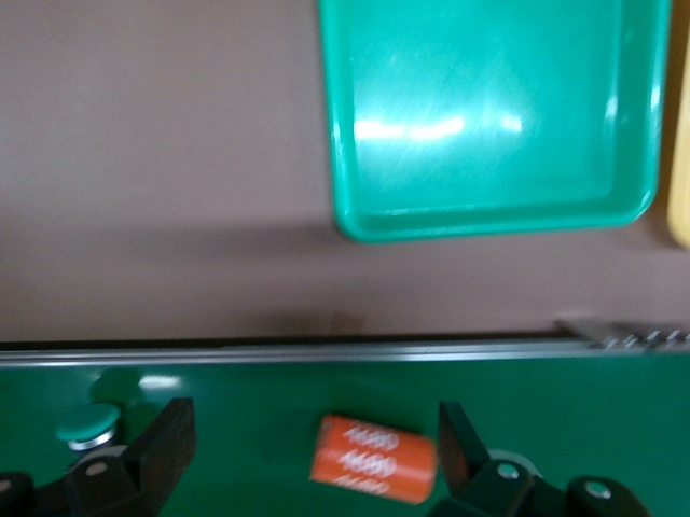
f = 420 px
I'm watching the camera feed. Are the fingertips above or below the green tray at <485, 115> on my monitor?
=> below
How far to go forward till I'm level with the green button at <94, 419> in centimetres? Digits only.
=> 14.3
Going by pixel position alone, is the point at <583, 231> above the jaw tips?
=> yes
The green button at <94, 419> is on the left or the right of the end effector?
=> left
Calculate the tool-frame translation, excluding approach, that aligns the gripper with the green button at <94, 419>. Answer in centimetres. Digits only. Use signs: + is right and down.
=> -18.0, 7.8
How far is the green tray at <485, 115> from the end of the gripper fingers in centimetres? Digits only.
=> 27.7
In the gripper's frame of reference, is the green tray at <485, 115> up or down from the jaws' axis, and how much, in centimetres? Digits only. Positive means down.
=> -15.6
